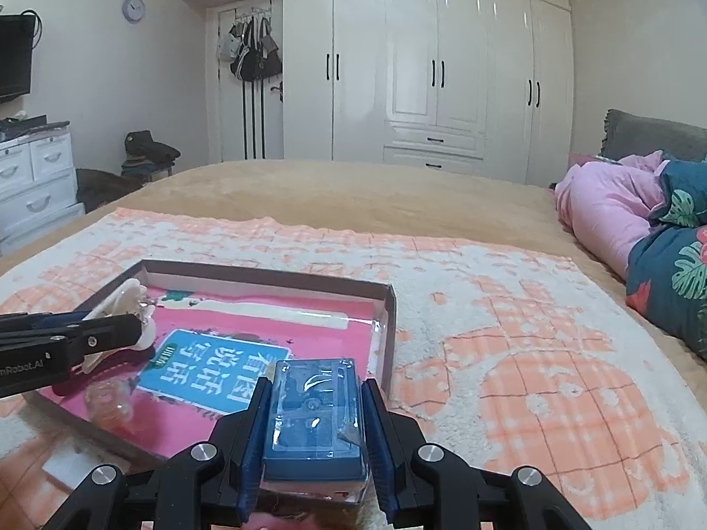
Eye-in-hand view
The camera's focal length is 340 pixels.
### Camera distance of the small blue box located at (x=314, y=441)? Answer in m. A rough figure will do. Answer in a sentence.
The small blue box located at (x=314, y=441) lies at roughly 0.09 m from the camera.

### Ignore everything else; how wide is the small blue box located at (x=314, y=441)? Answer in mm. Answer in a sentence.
The estimated width of the small blue box located at (x=314, y=441) is 28 mm.

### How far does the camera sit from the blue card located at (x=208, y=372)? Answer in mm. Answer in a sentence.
From the viewpoint of this photo, the blue card located at (x=208, y=372) is 266 mm away.

